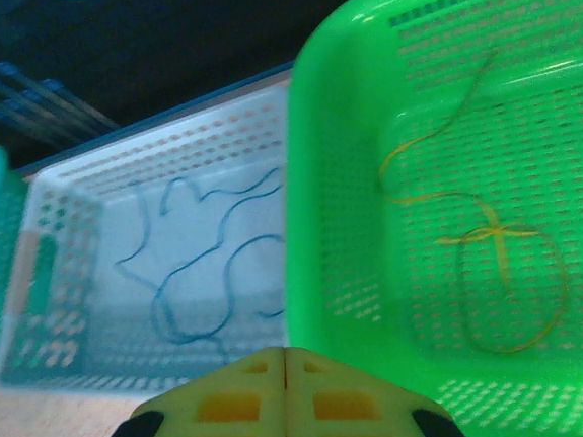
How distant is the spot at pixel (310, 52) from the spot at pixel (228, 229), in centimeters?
roughly 17.5 centimeters

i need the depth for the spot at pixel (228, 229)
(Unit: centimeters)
roughly 36.6 centimeters

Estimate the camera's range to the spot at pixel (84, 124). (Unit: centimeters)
roughly 50.5 centimeters

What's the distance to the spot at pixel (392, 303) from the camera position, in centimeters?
roughly 27.8 centimeters

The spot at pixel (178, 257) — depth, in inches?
roughly 15.1 inches

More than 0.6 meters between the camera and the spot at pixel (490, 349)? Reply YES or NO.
NO

